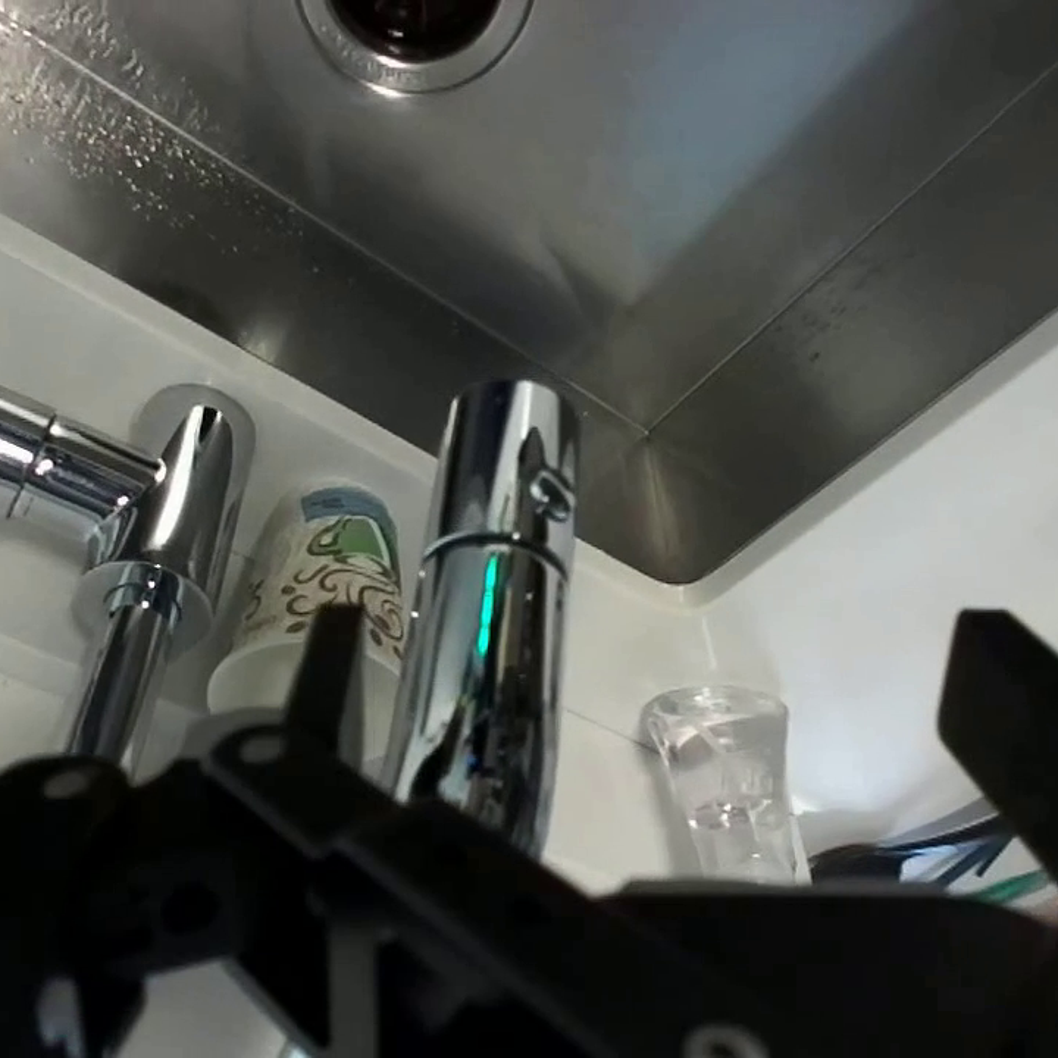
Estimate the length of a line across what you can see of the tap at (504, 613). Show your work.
Actual size ≈ 2.7 cm
Opposite edges: (415, 599), (563, 623)
Size in the image = √((563 - 415)² + (623 - 599)²) = 150 px
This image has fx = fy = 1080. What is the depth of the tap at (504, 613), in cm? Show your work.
Distance from the camera = focal length × actual size / size in the image = 1080 × 2.7 / 150 = 19.4 cm
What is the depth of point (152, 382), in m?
0.481
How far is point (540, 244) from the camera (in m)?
0.647
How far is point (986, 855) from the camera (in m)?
0.726
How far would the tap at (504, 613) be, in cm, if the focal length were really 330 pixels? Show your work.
Distance from the camera = focal length × actual size / size in the image = 330 × 2.7 / 150 = 5.9 cm
